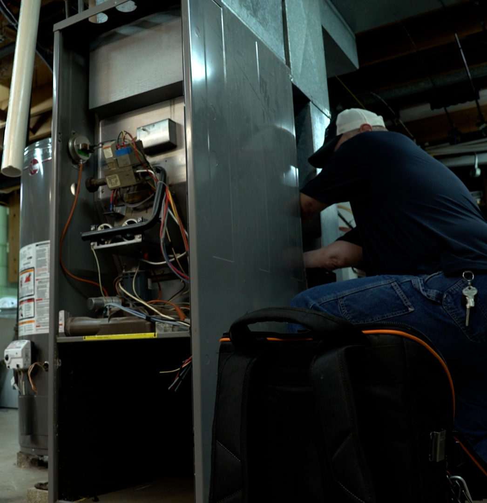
| distance from camera to the white baseball cap | 2.4 m |
| sensor-to-blue wire @ (145, 315) distance | 1.9 m |
| the surface at (401, 244) depth | 2.0 m |
| the orange wire @ (64, 234) range from camera | 2.0 m |
